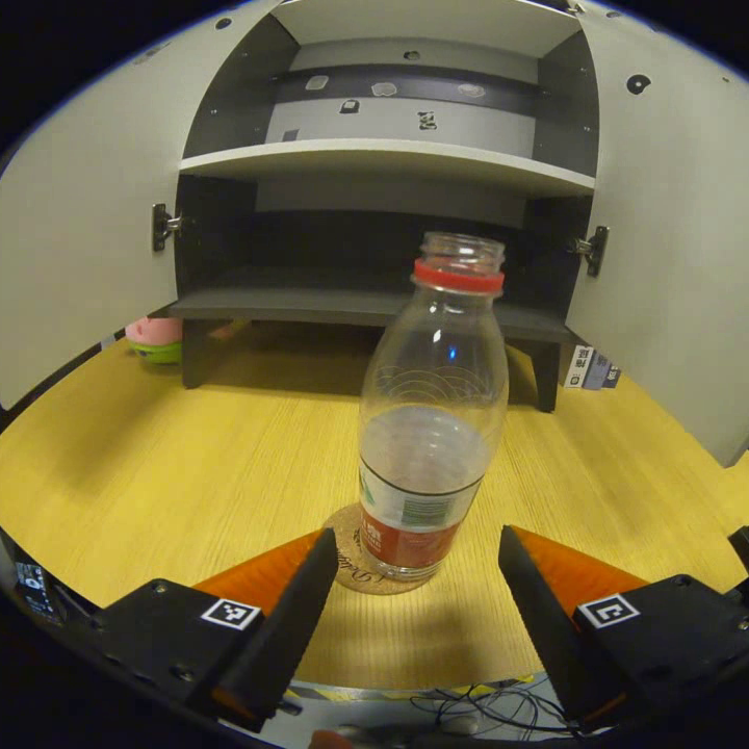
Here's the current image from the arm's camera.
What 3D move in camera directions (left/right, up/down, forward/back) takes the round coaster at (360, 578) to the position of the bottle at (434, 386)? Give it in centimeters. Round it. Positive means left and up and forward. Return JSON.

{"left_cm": -4, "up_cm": 14, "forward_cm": -7}

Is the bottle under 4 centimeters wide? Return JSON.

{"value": false}

